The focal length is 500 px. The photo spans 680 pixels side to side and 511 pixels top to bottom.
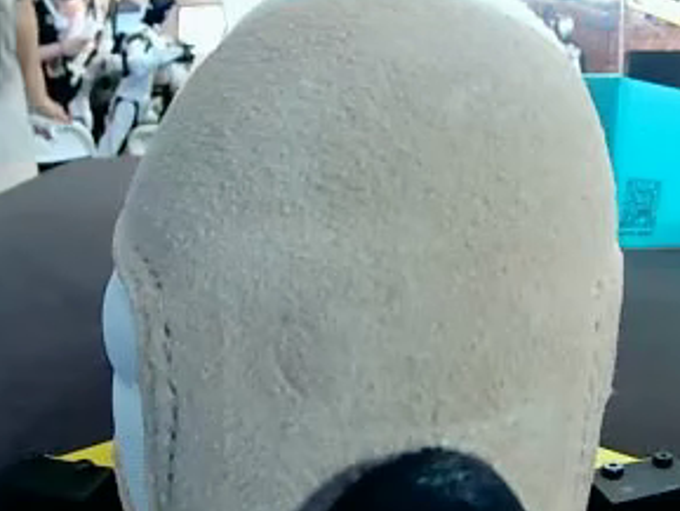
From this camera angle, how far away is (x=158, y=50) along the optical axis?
274.8 cm

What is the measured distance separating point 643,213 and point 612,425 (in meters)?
0.268

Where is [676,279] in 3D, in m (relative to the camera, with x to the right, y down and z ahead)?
(0.245, 0.018, 0.302)

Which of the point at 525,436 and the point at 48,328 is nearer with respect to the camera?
the point at 525,436

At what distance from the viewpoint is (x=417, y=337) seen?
5.2 cm

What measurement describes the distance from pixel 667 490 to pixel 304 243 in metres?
0.072

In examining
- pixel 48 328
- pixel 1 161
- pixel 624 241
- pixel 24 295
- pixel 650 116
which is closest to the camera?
pixel 48 328

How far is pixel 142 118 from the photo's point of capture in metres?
3.043

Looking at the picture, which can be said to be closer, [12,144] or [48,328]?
[48,328]

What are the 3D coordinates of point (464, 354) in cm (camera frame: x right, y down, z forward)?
(1.4, 1.1, 5.3)

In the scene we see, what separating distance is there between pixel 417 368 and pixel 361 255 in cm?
1.4

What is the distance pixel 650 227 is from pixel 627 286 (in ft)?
0.368

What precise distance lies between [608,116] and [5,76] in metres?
1.011

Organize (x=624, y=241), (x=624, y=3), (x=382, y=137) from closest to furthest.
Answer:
1. (x=382, y=137)
2. (x=624, y=241)
3. (x=624, y=3)

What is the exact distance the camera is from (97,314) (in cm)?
24.2

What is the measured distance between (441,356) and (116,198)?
21.06 inches

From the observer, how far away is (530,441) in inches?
2.19

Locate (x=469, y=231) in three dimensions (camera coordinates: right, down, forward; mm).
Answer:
(14, -3, 53)

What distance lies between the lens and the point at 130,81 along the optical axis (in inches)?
115.88

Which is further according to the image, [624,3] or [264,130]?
[624,3]

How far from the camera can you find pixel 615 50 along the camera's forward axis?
5073 millimetres

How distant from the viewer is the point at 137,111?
3.020 m

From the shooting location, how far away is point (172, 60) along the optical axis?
279.9 cm
